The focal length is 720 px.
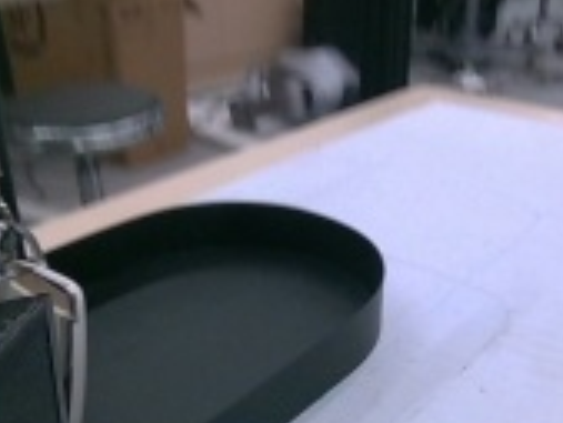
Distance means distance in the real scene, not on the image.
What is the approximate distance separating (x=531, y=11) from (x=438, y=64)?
1007 mm

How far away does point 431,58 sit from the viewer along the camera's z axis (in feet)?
13.460

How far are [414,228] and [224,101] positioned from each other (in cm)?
286.3

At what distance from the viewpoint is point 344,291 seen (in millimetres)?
378

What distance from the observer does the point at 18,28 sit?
91.70 inches

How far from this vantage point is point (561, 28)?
4304 mm

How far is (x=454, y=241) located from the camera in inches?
17.57

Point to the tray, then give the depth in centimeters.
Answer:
(198, 338), 34.3 centimeters

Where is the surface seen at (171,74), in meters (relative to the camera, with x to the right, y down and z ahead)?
(-0.357, -0.444, 2.469)

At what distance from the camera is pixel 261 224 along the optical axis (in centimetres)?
42.1

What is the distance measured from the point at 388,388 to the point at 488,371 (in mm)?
48

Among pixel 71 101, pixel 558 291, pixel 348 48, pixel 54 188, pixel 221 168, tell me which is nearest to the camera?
pixel 558 291

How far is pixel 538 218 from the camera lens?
19.02 inches

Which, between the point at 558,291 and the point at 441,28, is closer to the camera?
the point at 558,291

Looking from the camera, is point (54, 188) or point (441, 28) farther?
point (441, 28)

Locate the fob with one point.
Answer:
[81,361]

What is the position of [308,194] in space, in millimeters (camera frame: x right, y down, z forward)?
(20, -11, 528)

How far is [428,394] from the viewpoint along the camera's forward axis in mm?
304

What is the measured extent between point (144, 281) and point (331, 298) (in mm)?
101
